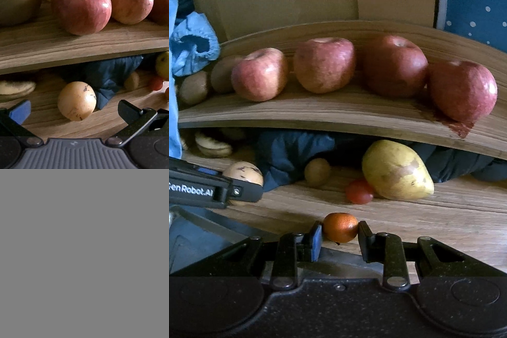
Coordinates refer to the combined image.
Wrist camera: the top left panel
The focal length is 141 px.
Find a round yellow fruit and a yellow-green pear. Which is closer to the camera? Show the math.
Round yellow fruit: pixel (77, 100), depth ≈ 15.6 cm
Yellow-green pear: pixel (168, 65), depth ≈ 18.6 cm
Compare the depths: 15.6 < 18.6
Answer: round yellow fruit
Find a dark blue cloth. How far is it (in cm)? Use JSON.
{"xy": [110, 74], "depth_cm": 18.2}
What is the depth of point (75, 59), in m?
0.14
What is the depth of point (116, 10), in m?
0.16
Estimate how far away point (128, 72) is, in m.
0.19
